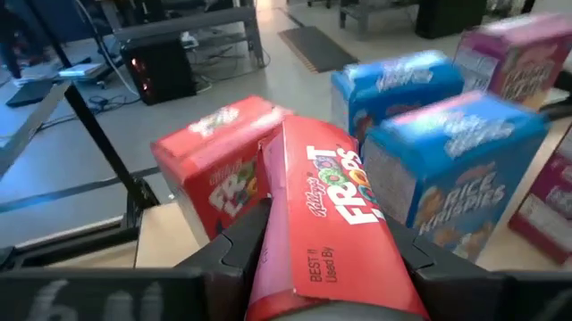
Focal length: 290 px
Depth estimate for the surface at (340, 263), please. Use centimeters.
Its depth is about 6.2 centimeters.
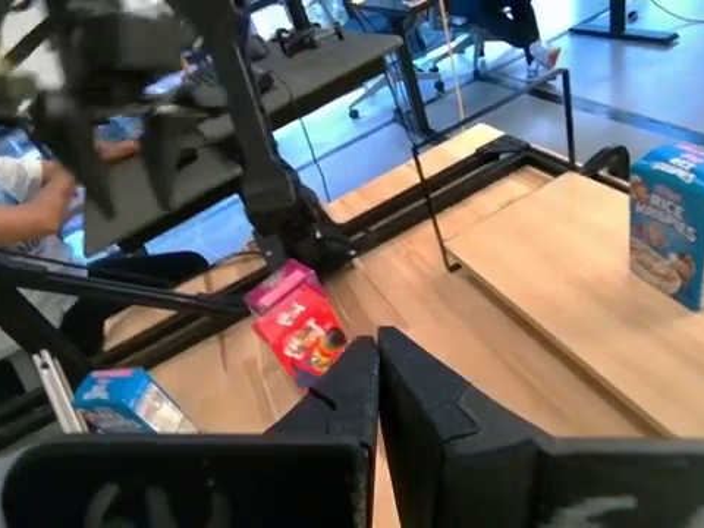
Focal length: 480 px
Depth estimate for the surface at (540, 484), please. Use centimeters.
Its depth is about 3.7 centimeters.
